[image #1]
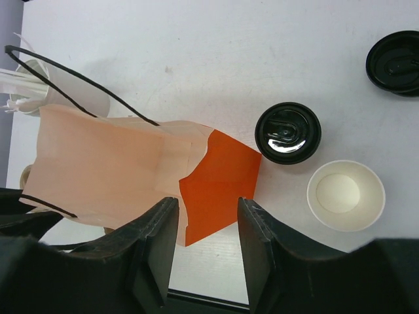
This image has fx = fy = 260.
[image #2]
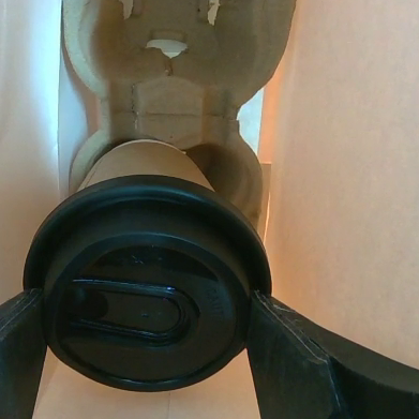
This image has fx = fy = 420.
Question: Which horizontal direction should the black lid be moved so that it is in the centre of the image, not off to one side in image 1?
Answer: left

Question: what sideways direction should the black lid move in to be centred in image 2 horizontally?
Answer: right

